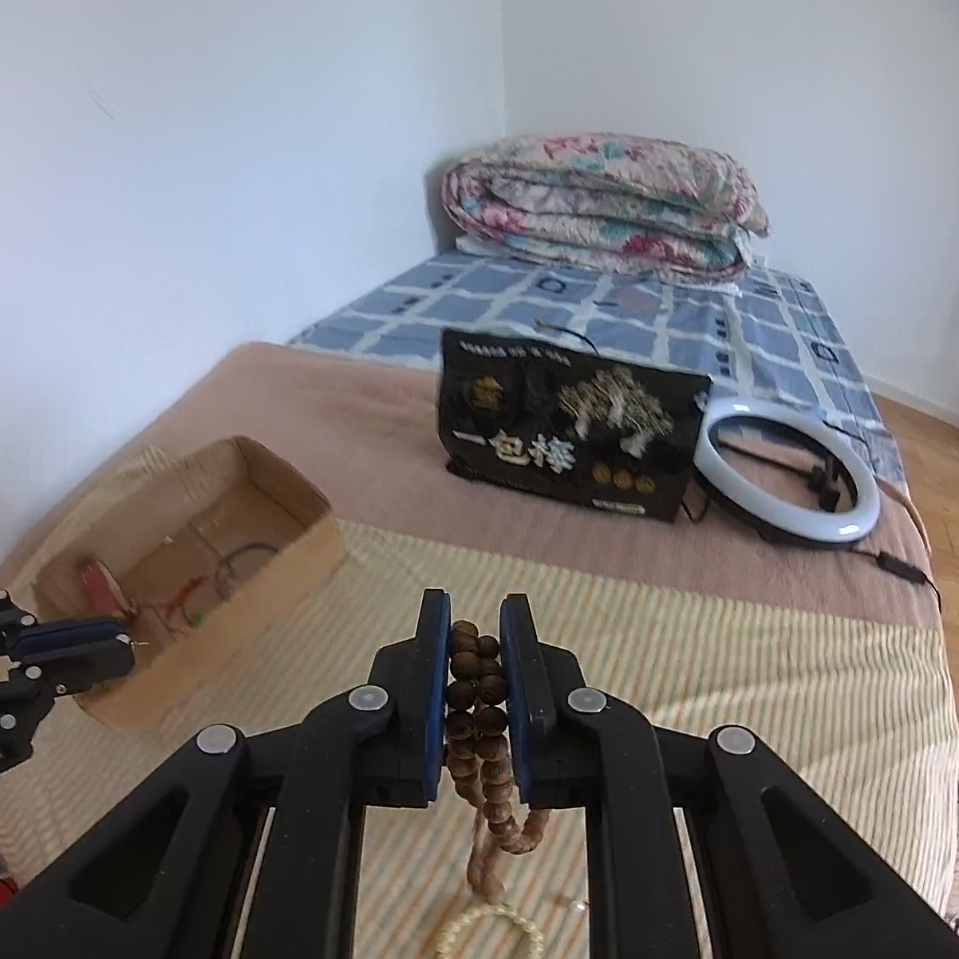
In this picture, how far from the camera is the black bag? About 42.2 centimetres
i need the depth for the cardboard box About 41.9 centimetres
